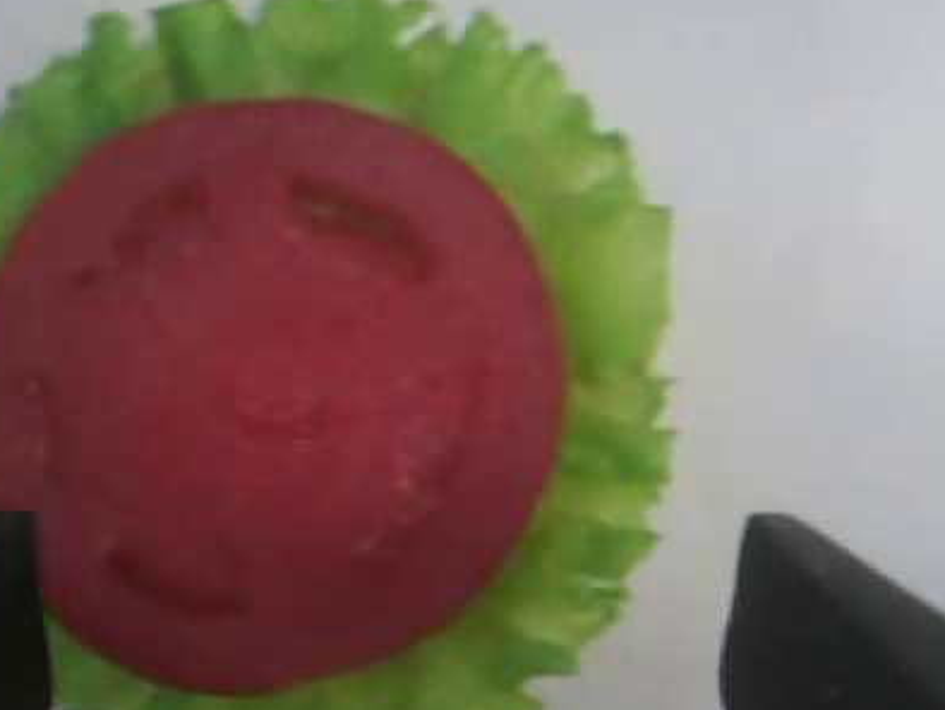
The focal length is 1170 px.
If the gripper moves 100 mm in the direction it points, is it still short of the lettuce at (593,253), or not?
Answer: No
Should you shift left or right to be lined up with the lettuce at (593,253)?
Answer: right
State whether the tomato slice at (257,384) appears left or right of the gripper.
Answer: left
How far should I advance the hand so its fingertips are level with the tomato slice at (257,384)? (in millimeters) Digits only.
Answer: 40
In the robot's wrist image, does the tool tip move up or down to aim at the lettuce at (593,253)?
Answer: up
